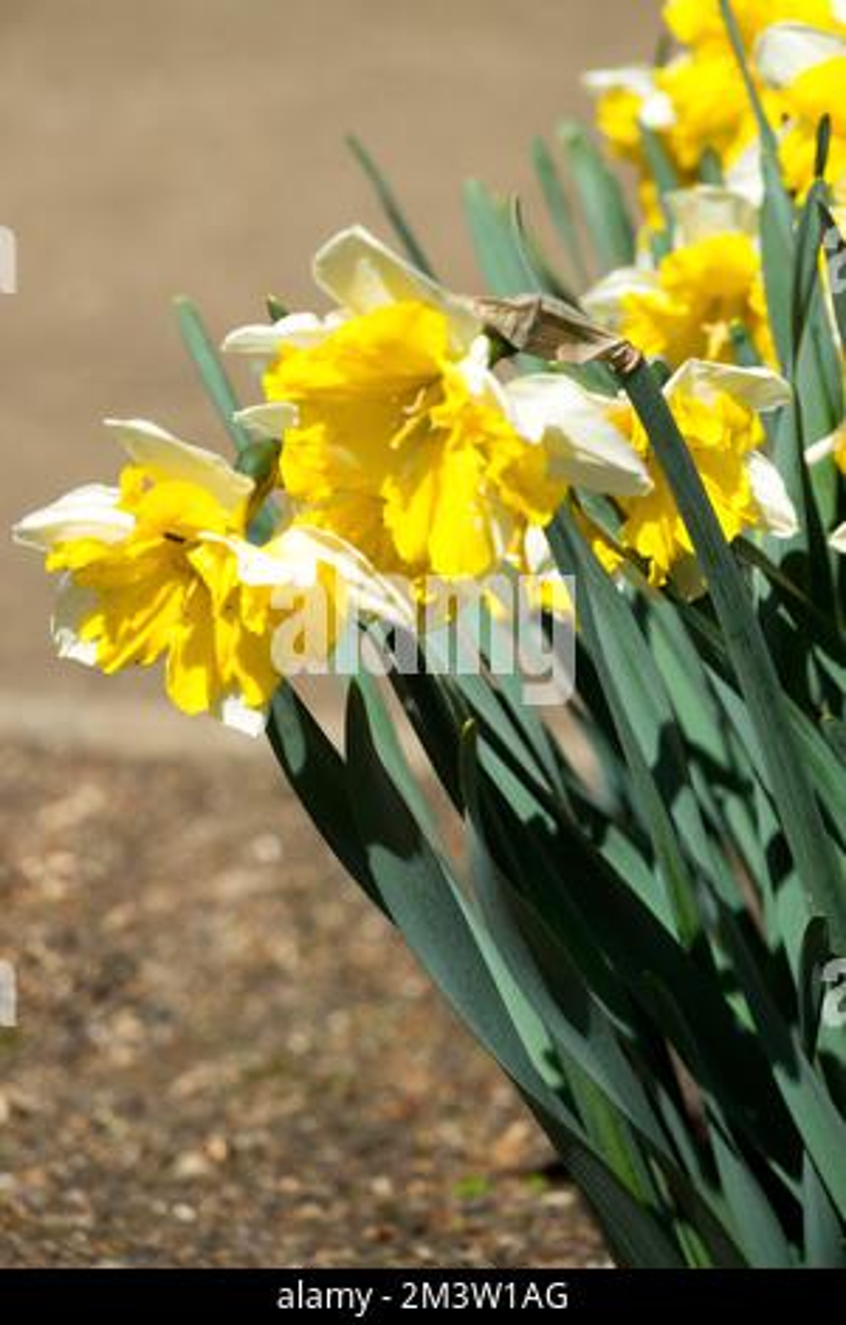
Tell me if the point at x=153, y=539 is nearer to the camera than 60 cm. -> no
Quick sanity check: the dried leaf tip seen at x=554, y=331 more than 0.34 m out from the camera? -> yes
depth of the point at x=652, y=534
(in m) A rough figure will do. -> 0.81 m
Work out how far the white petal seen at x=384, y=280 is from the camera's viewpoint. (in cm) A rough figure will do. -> 74 cm
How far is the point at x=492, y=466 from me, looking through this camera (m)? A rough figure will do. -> 0.73 m
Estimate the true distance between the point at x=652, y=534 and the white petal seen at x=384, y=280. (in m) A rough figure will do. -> 0.11 m
